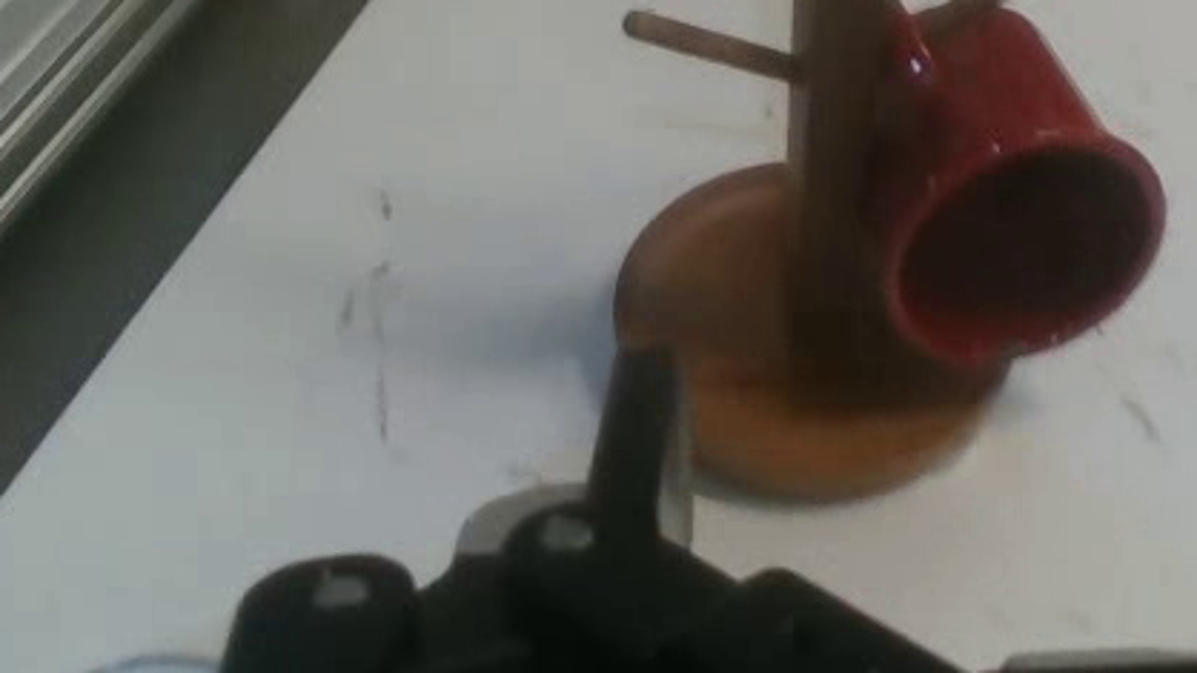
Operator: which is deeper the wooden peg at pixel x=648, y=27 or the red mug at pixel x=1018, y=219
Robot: red mug
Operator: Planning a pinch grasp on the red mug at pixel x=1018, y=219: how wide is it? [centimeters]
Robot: 9.6
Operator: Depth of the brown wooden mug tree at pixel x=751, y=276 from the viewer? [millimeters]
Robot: 657
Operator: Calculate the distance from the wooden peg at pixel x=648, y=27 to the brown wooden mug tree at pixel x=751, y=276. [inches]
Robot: 6.0
